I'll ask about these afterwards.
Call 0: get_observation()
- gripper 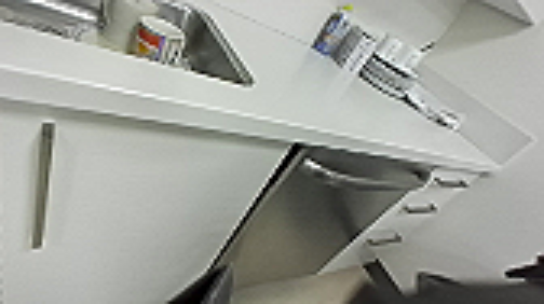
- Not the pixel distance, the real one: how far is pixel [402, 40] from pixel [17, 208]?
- ~1.555 m
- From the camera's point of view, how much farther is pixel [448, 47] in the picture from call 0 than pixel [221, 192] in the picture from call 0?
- ~0.814 m
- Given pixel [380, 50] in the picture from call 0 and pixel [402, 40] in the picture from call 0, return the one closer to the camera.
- pixel [380, 50] in the picture from call 0
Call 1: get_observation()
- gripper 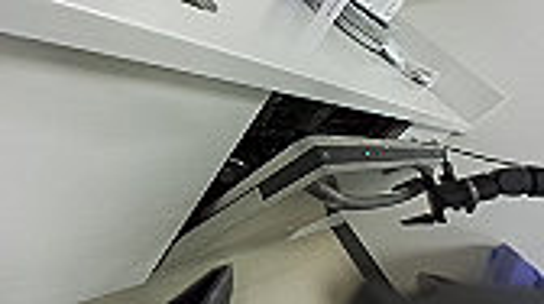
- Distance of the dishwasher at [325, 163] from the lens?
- ~0.431 m
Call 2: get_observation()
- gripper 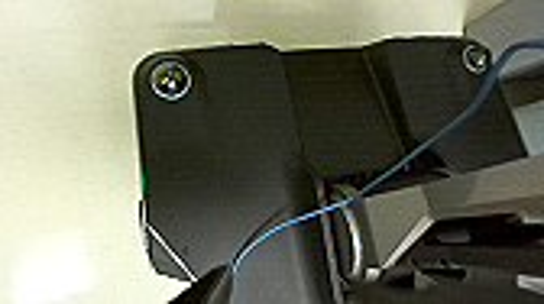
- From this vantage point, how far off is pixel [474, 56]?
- ~0.536 m
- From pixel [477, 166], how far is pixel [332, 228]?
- ~0.307 m
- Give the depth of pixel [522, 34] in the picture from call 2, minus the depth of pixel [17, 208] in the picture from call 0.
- 0.307 m
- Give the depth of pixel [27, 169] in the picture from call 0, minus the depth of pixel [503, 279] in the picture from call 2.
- 0.149 m
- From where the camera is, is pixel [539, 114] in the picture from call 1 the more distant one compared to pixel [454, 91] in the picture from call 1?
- no
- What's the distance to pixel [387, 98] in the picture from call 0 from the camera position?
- ~1.176 m
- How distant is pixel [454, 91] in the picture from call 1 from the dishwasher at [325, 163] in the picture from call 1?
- ~1.127 m
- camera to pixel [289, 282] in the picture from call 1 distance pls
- ~1.278 m
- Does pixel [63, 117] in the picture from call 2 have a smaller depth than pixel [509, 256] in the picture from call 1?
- yes
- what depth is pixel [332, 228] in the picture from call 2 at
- ~0.369 m
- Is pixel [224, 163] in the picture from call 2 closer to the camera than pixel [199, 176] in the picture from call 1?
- yes
